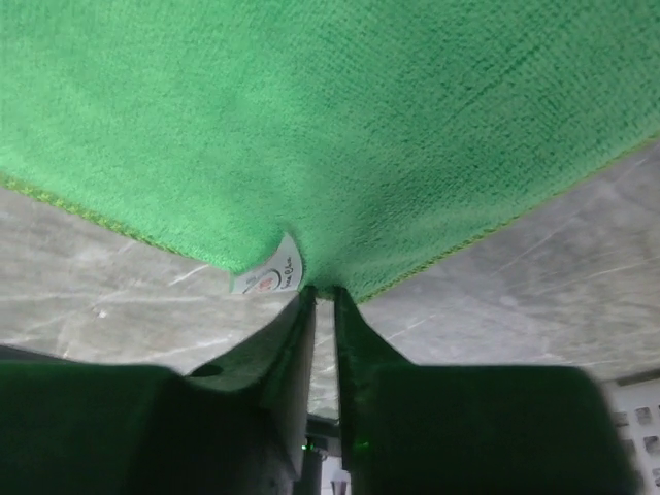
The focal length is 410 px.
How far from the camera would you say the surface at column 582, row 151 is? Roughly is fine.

It's roughly 0.09m from the lens.

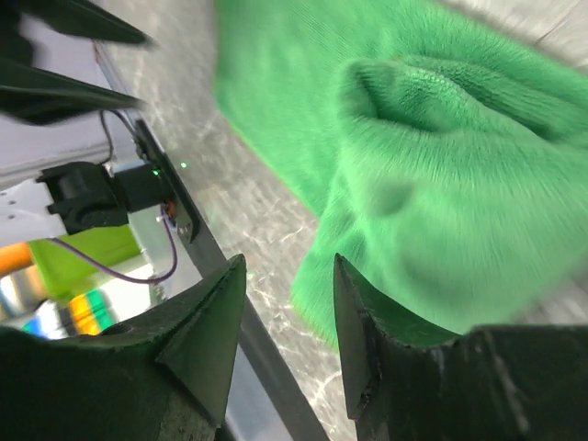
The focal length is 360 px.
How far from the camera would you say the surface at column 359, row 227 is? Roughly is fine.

It's roughly 0.18m from the lens.

